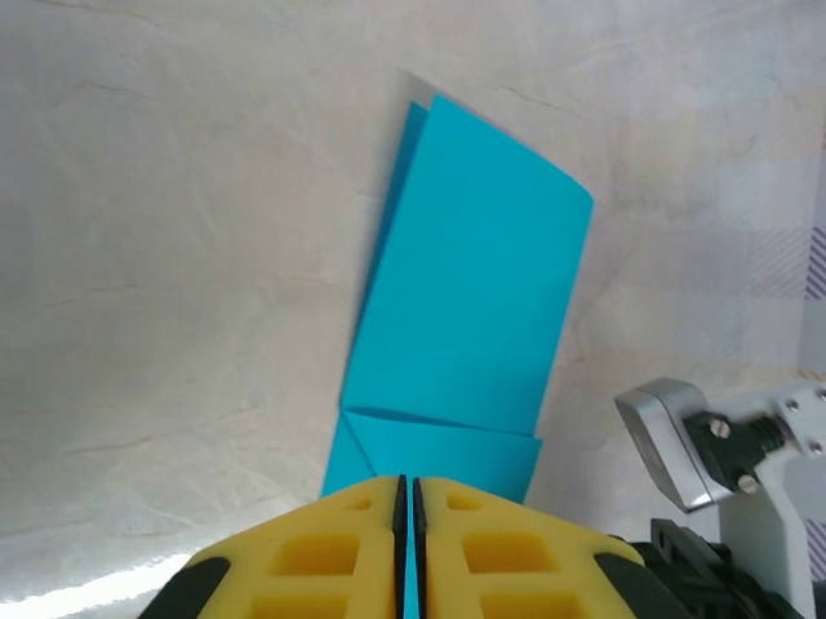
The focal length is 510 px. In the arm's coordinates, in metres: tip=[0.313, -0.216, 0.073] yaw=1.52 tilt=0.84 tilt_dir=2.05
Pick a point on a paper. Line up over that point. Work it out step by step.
Paper: at (483, 231)
Where the gripper would land: (261, 435)
Offset right in the picture ≈ 0.088 m
Offset up in the picture ≈ 0.058 m
Picture right, in the arm's axes = (cos(yaw), sin(yaw)) = (cos(1.52), sin(1.52)) = (0.051, 0.999)
Picture up, in the arm's axes = (-sin(yaw), cos(yaw)) = (-0.999, 0.051)
Move = offset right × picture right + offset up × picture up = 0.088 × (0.051, 0.999) + 0.058 × (-0.999, 0.051) = (-0.053, 0.091) m
Target = tip + move = (0.313, -0.216) + (-0.053, 0.091) = (0.260, -0.125) m
Length of the move = √((-0.053)² + 0.091²) = 0.105 m
Already lined up (within 0.02 m)? 0.105 ≥ 0.02, so no
